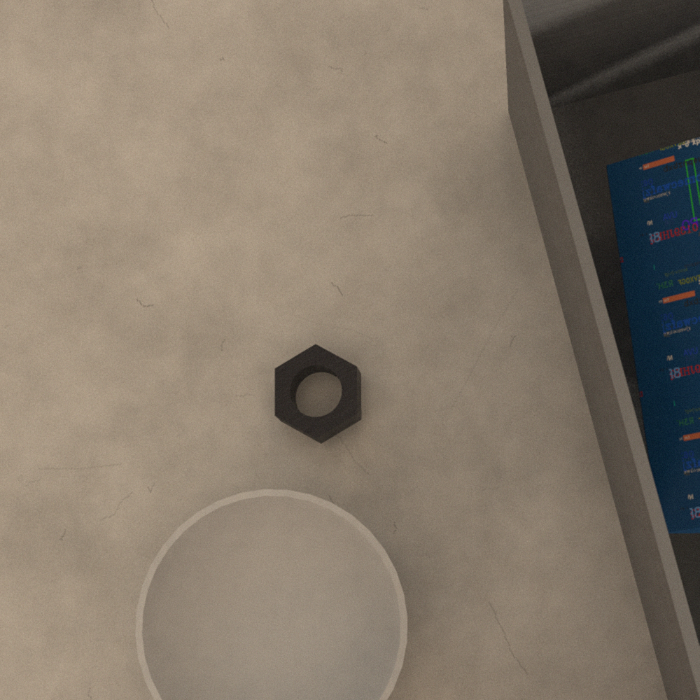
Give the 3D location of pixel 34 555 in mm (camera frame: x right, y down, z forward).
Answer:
(-150, 98, 842)

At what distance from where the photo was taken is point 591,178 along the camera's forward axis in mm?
843

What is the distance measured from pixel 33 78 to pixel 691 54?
0.32 metres

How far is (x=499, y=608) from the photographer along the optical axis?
2.674ft

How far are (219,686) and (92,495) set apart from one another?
11.1 centimetres

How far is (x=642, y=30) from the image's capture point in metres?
0.77

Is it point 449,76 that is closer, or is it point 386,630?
point 386,630

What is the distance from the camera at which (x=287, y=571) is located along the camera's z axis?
82.4 cm

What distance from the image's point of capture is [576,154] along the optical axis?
846 millimetres

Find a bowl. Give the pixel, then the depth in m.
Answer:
[271, 605], 0.822 m

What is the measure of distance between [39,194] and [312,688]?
276mm

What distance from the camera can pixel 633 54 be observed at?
0.80 metres

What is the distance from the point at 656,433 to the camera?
0.73m

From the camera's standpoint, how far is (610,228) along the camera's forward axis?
83.8 cm

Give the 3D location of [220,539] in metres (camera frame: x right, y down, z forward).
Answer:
(-0.059, 0.087, 0.812)

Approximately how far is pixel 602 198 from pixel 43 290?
0.27 meters

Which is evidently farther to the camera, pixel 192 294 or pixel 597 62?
pixel 192 294

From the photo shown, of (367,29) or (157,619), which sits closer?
(157,619)
